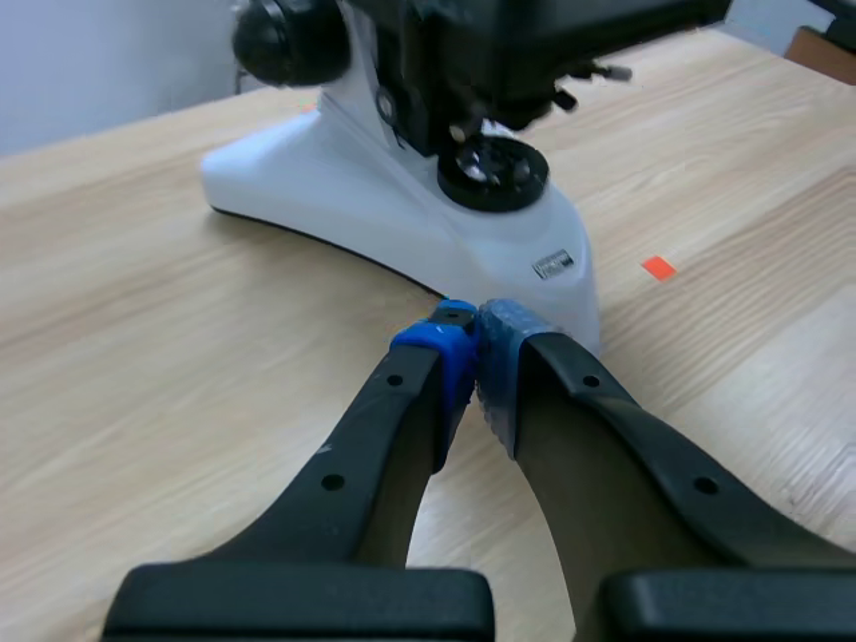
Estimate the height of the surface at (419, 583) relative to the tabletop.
0.213 m.
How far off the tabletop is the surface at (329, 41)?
0.127 m.
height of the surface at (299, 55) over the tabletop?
0.124 m.
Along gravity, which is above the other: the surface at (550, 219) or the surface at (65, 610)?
The surface at (550, 219).
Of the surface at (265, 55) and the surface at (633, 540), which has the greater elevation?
The surface at (633, 540).
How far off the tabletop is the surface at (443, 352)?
0.182 m.
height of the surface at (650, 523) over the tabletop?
0.196 m.
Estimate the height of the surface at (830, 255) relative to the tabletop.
0.000 m.
